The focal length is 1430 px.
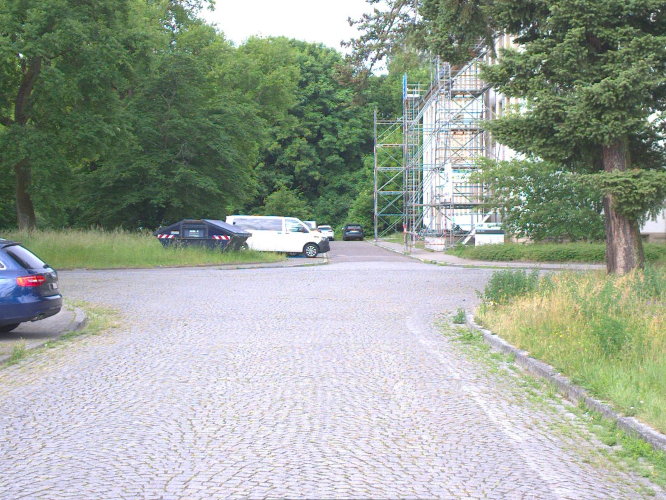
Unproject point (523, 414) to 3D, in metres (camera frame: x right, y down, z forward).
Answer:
(1.63, 1.40, 12.23)

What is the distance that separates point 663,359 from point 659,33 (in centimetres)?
1540

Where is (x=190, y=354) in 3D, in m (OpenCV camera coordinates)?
(-1.73, 1.26, 17.31)

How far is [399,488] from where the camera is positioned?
28.0 feet

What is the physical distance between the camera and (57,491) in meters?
8.07

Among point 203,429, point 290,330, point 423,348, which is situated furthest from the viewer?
point 290,330

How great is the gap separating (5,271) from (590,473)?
1210 centimetres

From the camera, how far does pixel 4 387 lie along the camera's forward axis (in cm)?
1451

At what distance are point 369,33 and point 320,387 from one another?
1864cm

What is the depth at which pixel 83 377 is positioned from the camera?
49.0 ft

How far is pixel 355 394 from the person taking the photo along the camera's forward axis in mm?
13295

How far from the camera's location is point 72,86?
66.9 m

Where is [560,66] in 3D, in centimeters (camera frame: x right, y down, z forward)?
(431, -344, 2699)

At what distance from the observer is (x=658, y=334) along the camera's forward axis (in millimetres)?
15882

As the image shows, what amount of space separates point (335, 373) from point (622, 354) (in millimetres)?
3120

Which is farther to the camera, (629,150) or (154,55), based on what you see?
(154,55)

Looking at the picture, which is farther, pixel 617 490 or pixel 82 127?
pixel 82 127

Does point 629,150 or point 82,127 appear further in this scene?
point 82,127

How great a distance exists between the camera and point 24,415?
38.4 feet

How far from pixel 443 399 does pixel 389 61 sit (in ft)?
66.3

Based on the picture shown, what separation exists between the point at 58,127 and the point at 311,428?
6532 centimetres

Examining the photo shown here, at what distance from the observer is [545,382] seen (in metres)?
15.2

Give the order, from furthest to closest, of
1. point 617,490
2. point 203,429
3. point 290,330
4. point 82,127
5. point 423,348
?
point 82,127
point 290,330
point 423,348
point 203,429
point 617,490
